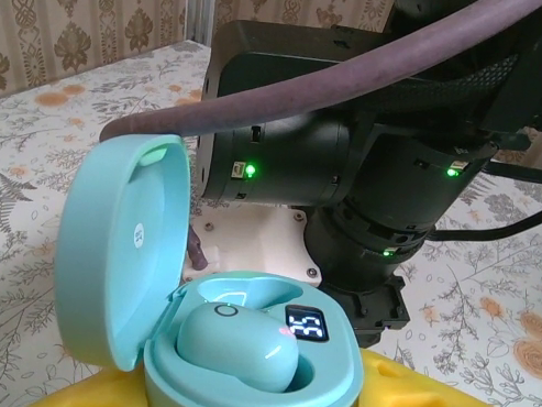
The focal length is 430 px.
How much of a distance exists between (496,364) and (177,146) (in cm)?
36.0

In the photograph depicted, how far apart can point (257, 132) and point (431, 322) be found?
289 mm

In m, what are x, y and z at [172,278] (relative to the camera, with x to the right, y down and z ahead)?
(-0.024, 0.018, 0.101)

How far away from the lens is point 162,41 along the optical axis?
0.809 meters

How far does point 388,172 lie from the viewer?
0.187 m

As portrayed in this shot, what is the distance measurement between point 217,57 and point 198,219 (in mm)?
114

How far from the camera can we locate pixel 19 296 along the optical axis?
1.027ft

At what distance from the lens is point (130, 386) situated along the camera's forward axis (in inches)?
2.78

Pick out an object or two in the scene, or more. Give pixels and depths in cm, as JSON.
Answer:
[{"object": "small lit display", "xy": [307, 325], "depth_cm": 8.6}, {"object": "charging case", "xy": [257, 402], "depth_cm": 6.1}]

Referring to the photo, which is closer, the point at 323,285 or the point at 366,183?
the point at 366,183

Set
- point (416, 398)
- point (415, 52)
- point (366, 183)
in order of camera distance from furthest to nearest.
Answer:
point (366, 183)
point (415, 52)
point (416, 398)

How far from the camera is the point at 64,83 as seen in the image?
0.592m

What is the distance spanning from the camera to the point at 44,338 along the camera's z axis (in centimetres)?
29.0

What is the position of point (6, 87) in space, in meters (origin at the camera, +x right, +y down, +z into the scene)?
(-0.367, -0.161, 0.573)

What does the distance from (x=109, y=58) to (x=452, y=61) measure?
0.676m

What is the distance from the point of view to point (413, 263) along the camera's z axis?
0.430 metres

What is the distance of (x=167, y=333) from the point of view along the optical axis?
0.076 meters

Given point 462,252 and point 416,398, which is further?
point 462,252
